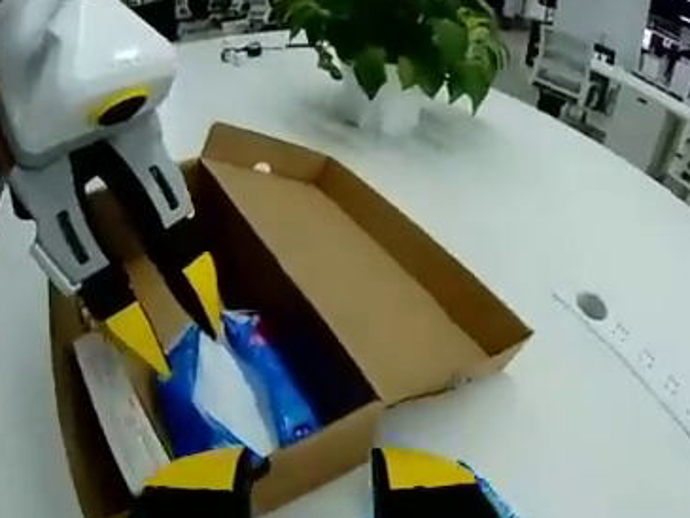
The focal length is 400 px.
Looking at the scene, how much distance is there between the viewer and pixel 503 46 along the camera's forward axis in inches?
22.87

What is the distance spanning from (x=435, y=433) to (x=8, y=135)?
30.8 centimetres

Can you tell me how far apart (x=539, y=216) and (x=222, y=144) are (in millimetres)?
410

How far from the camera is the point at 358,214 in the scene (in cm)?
41.6

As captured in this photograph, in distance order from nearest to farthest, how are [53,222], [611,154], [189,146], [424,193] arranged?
1. [53,222]
2. [424,193]
3. [189,146]
4. [611,154]

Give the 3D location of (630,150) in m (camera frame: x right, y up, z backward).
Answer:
(2.090, 0.801, -2.279)

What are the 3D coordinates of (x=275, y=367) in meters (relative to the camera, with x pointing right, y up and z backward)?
(-0.045, -0.071, -0.249)

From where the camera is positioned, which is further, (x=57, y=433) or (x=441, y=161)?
(x=441, y=161)

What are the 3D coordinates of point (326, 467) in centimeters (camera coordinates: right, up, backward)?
(-0.9, -11.4, -19.7)

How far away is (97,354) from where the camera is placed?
0.210 m

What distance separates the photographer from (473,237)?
17.51 inches

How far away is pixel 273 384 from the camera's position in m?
0.241

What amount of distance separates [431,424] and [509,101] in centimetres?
92.6

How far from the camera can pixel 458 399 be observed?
0.929 feet

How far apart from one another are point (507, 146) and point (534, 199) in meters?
0.190

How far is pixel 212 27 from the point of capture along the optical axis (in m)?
4.650

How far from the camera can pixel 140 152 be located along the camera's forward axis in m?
0.180

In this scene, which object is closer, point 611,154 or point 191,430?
point 191,430

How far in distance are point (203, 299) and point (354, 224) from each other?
231mm

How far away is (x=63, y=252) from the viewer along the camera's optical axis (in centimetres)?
14.9

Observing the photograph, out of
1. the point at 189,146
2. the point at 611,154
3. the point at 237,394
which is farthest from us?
the point at 611,154

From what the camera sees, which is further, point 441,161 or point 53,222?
point 441,161

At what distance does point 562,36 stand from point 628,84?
665 mm
